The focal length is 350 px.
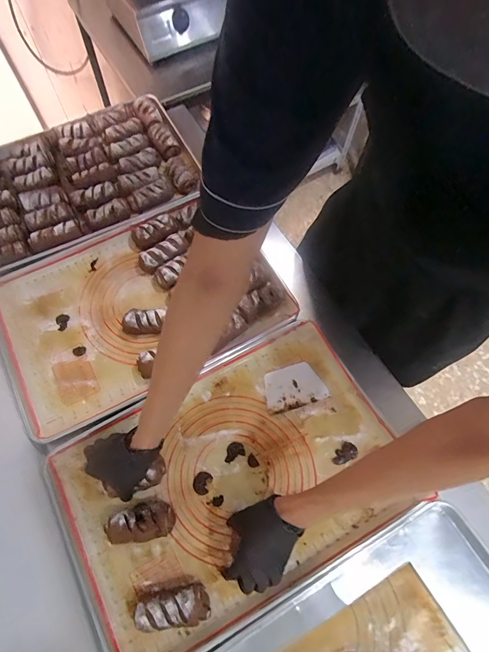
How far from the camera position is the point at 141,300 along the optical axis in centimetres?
77.2

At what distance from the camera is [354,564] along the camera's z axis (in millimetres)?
564

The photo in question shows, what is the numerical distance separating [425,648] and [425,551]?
134 mm

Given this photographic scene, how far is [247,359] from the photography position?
726mm

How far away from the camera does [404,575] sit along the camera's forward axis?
56.4 cm

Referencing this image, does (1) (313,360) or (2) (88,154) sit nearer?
(1) (313,360)

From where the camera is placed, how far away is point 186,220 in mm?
830

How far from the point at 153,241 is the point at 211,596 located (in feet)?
2.344

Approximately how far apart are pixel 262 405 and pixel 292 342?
0.147 metres

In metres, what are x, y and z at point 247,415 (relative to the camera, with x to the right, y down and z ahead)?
(0.003, 0.178, 0.671)

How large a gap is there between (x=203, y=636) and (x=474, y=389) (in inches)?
54.47

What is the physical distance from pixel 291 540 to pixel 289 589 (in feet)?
0.332

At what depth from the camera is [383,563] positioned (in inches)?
22.47

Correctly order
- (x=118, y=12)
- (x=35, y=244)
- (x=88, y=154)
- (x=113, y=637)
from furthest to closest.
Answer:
(x=118, y=12) → (x=88, y=154) → (x=35, y=244) → (x=113, y=637)

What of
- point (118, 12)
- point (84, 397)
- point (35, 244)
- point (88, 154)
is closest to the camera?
point (84, 397)

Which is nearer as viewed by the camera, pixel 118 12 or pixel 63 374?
pixel 63 374

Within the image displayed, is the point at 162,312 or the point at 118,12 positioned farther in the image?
the point at 118,12

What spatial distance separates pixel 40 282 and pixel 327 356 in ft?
2.137

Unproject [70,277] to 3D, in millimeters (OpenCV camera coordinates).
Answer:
(-398, -106, 775)

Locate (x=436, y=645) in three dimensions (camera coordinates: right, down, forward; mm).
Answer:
(289, 486, 511)

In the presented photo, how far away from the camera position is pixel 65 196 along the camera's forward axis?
2.714ft

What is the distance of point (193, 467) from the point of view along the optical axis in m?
0.620

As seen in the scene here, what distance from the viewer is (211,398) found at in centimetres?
68.4
